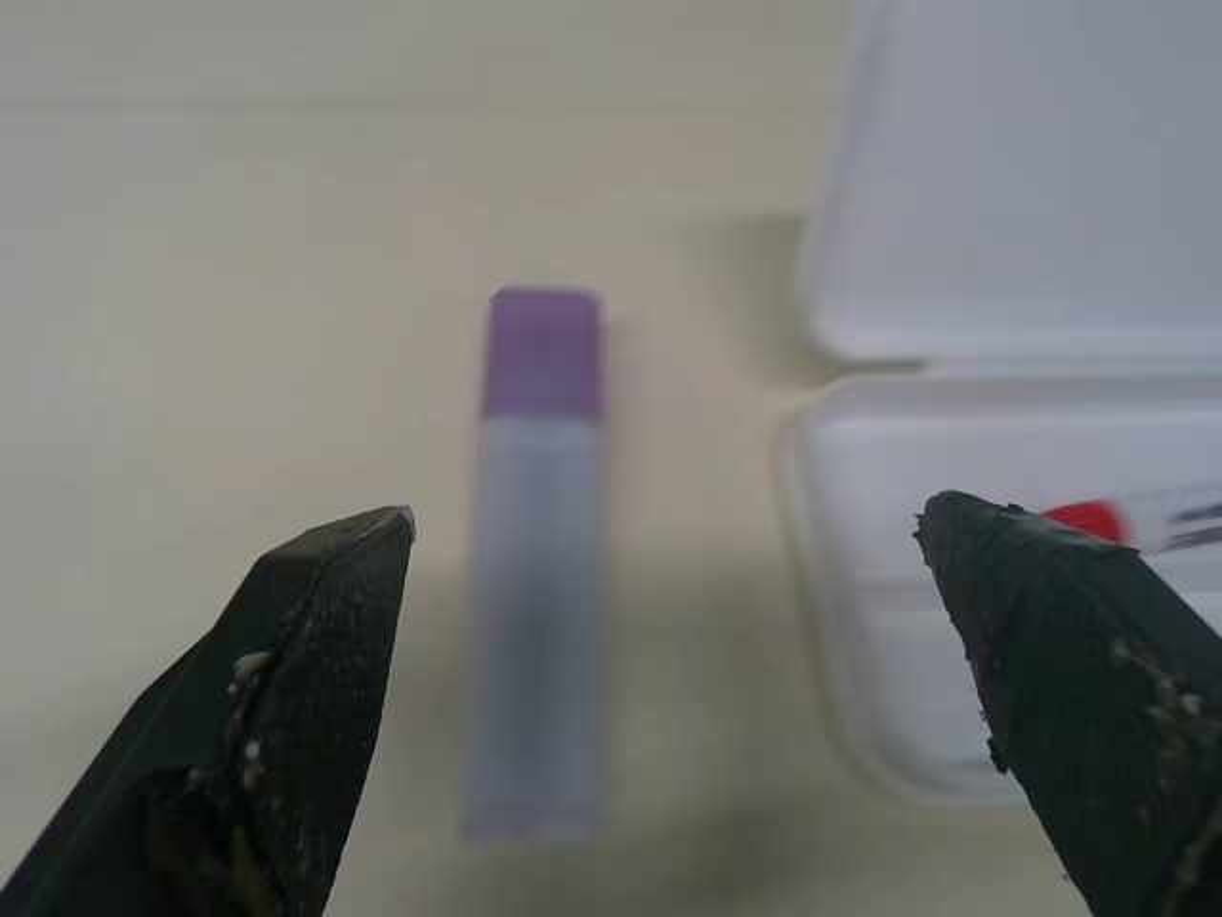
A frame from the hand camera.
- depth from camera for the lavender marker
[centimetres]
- 15.8cm.
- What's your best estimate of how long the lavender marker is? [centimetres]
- 12.1cm.
